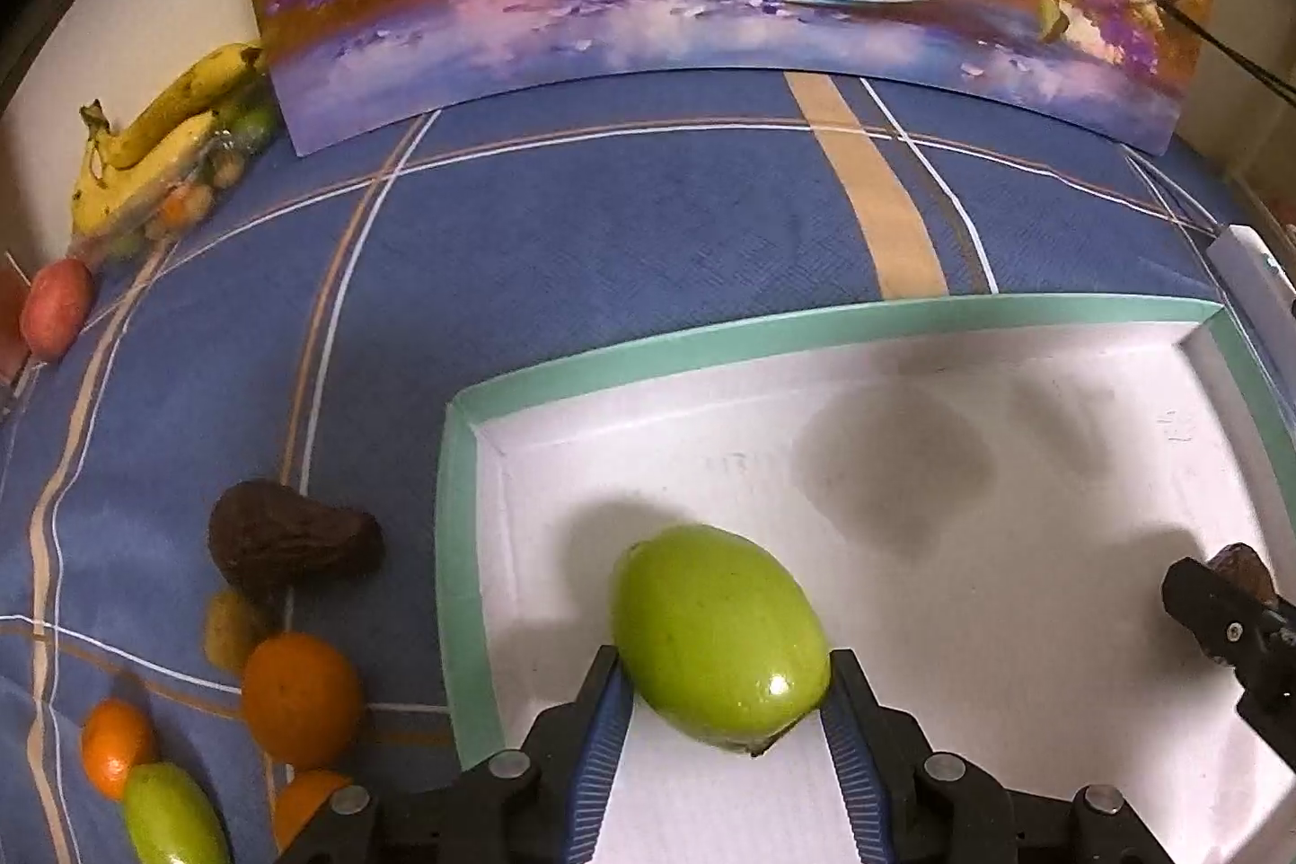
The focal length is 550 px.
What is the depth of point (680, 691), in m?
0.094
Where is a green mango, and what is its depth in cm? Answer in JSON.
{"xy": [718, 639], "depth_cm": 9.4}
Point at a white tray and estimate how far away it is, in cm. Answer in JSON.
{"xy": [978, 480], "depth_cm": 14.3}
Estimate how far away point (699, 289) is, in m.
0.156
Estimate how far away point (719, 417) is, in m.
0.144
